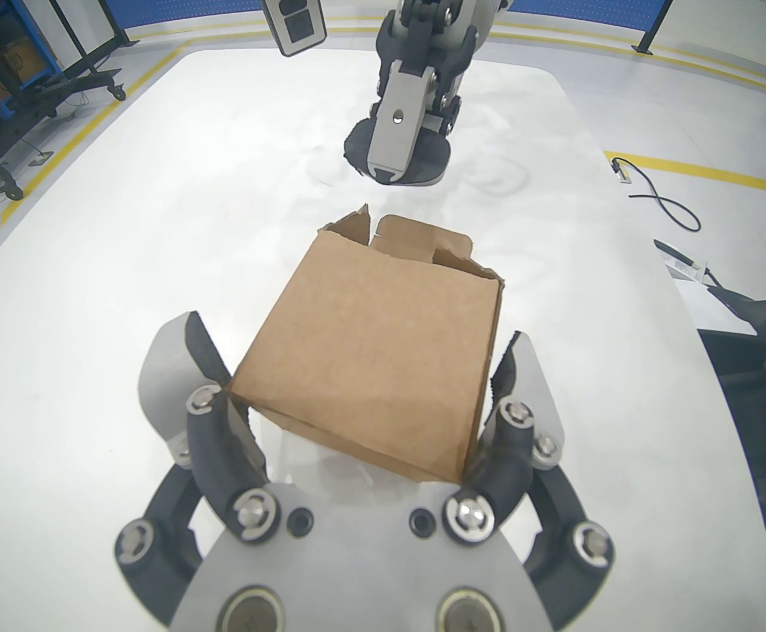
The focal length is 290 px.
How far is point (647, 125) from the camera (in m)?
1.44
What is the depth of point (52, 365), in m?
0.18
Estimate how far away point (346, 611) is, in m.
0.05
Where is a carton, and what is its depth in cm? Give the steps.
Location: (370, 348)
Edges: (280, 296), (488, 377)
Size in pixels = sqrt((488 - 280)^2 + (377 - 296)^2) = 223 px
True size ≈ 8.0 cm
Depth = focal length * true size / size in pixels = 290 * 8.0 / 223 = 10.4 cm
